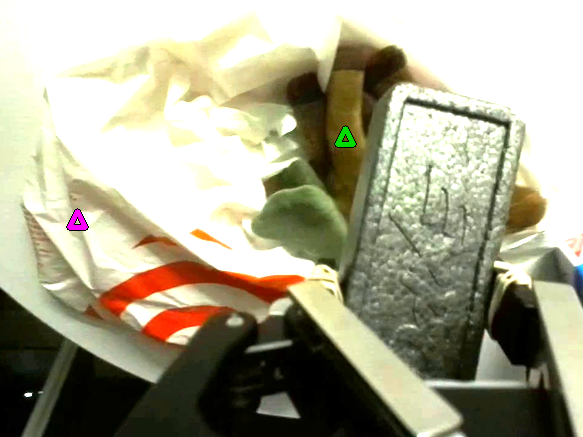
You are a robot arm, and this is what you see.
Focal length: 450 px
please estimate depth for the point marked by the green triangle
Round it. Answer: 32 cm
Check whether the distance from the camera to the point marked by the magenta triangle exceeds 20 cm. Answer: yes
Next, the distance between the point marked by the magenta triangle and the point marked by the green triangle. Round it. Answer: 21 cm
